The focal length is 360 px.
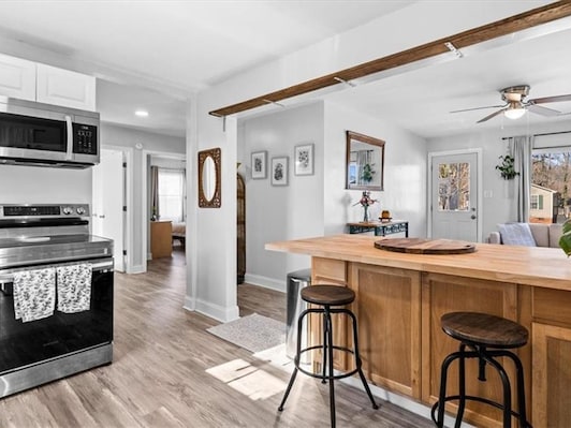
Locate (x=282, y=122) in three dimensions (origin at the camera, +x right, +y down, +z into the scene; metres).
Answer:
(-0.03, -1.27, 5.07)

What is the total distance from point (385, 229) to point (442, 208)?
2884 mm

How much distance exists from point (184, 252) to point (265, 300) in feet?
15.7

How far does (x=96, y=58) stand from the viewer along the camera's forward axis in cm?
319

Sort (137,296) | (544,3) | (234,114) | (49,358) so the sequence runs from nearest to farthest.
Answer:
(544,3), (49,358), (234,114), (137,296)

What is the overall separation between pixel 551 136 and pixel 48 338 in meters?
7.28

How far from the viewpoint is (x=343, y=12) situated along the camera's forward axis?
94.0 inches

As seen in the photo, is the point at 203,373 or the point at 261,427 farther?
the point at 203,373

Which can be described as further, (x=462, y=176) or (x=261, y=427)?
(x=462, y=176)

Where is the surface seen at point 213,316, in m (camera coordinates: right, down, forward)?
(-0.76, 1.09, 3.86)

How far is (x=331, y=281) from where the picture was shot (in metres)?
2.42

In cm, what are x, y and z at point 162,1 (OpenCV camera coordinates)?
(-77, -134, 233)

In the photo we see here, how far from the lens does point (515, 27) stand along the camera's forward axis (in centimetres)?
184

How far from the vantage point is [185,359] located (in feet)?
9.33

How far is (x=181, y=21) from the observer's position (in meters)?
2.58

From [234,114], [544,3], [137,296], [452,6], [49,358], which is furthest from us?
[137,296]

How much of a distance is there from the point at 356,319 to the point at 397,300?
32 cm

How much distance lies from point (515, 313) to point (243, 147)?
4.60 m

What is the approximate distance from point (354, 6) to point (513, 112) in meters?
2.71

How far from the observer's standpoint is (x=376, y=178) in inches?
221

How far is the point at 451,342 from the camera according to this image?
188cm

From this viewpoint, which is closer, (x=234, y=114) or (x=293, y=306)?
(x=293, y=306)

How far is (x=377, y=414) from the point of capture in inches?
81.3
